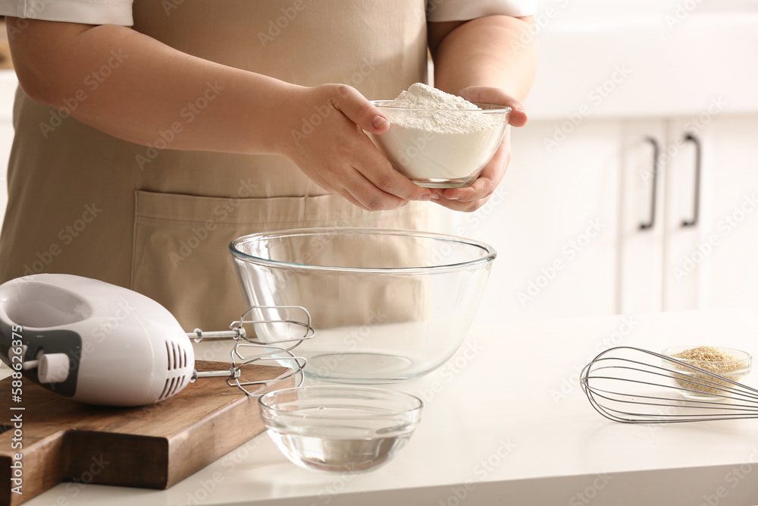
- Tell which of the small glass bowl with seeds located at (710, 364) and the large glass mixing bowl located at (365, 297) is physically bigger. Answer in a sentence.
- bigger is the large glass mixing bowl
- check: width of the glass bowl of flour located at (440, 136) < 2.4 inches? Answer yes or no.
- no
- What is the depth value of the small glass bowl with seeds located at (710, 364)? Use inches. Tell me briefly.
- 46.0 inches.
